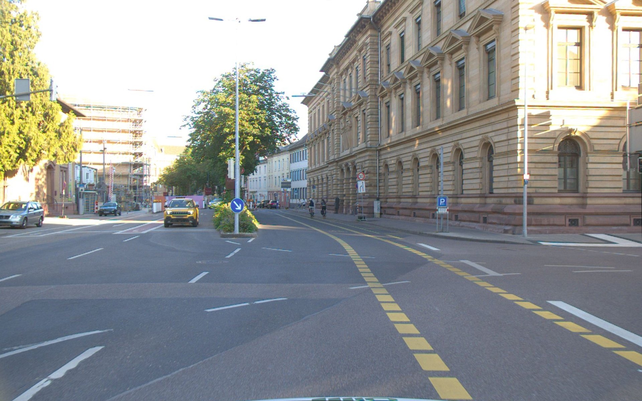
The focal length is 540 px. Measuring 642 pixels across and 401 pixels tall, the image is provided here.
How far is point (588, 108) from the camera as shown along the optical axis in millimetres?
24723

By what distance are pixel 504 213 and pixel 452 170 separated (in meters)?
6.46

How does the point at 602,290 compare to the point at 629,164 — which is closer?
the point at 602,290

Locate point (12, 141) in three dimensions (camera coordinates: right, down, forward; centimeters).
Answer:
(-2167, -365, 3733)

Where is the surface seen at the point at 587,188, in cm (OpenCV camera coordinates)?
(1206, -40, 2487)

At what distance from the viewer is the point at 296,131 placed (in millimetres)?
35739

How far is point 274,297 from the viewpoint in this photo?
28.9 feet

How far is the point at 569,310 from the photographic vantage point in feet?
25.5

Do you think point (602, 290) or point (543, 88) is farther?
point (543, 88)

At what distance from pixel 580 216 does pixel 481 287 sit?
17.3m

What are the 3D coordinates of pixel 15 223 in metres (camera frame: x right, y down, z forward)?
(-16.70, 1.35, 29.04)

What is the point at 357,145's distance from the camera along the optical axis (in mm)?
53125

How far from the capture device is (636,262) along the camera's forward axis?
46.1 feet

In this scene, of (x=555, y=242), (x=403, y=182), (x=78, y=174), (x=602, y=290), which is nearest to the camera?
(x=602, y=290)

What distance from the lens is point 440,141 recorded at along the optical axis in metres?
33.2

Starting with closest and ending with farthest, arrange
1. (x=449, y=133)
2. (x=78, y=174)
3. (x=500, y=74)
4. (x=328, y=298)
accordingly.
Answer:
(x=328, y=298), (x=500, y=74), (x=449, y=133), (x=78, y=174)

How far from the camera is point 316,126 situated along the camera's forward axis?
7840 centimetres

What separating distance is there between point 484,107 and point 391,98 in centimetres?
1611

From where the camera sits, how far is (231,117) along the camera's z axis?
103 ft

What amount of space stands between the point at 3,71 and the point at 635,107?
38.1m

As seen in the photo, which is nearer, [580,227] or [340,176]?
[580,227]

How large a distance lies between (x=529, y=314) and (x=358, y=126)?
43015 millimetres

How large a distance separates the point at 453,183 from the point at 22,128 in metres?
29.6
